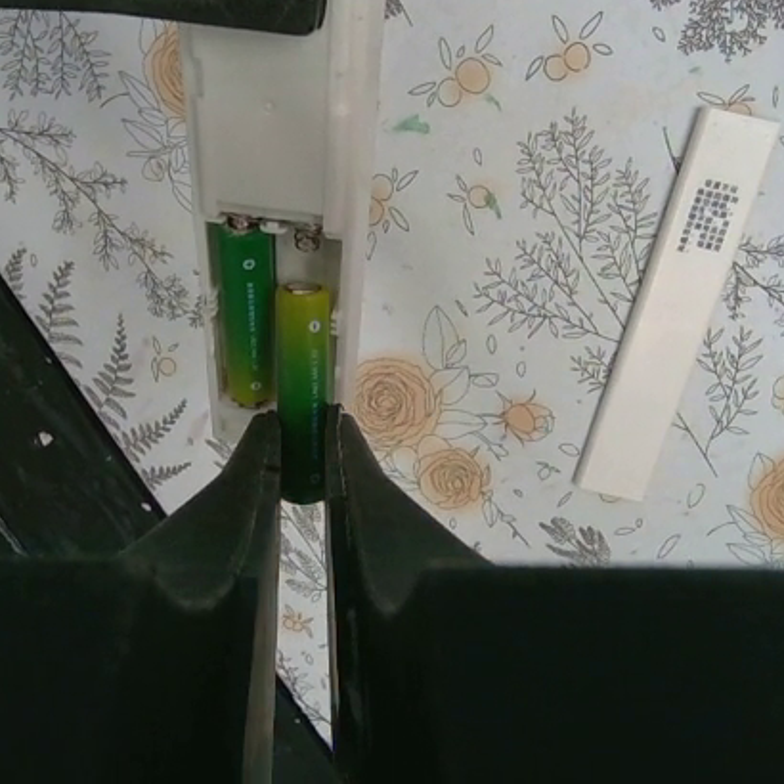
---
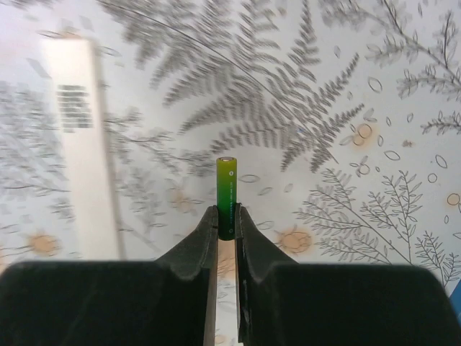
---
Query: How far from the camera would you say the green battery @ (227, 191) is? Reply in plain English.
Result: Roughly 13.7 cm from the viewpoint.
